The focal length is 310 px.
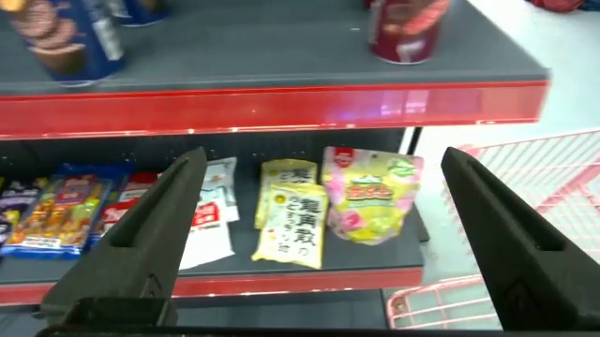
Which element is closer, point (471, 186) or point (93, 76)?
point (471, 186)

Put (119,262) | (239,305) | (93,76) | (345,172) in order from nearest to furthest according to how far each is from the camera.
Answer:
(119,262), (93,76), (345,172), (239,305)

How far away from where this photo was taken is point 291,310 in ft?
3.05

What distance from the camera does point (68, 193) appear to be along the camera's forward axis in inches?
27.24

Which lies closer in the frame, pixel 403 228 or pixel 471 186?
pixel 471 186

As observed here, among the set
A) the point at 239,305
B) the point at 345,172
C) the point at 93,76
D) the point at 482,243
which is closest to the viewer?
the point at 482,243

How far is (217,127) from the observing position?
11.86 inches

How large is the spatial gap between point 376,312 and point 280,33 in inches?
33.09

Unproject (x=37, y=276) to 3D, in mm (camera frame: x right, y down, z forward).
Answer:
(-503, 204, 603)

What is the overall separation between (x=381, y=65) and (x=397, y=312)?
85.8 centimetres

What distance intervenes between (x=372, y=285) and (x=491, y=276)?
1.866 feet

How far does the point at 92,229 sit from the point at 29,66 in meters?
0.43

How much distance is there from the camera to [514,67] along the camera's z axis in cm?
29.2

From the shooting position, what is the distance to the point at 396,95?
290mm

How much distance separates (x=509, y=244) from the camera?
0.273 ft

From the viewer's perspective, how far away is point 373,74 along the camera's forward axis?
0.29 metres

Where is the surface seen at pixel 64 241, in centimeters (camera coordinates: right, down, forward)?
(-46.6, 14.0, 62.1)

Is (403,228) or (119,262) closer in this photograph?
(119,262)

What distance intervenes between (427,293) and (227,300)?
673mm

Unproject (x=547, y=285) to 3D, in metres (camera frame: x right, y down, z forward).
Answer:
(0.056, 0.026, 0.070)

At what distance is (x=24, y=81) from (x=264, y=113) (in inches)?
9.00

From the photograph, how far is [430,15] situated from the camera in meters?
0.27

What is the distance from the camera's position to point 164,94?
0.28m
